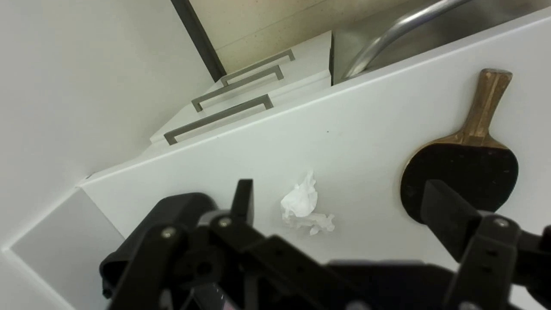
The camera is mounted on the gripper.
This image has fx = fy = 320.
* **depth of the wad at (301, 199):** 19.9 inches
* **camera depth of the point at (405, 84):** 16.2 inches
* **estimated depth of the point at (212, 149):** 19.5 inches
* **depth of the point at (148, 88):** 32.4 inches
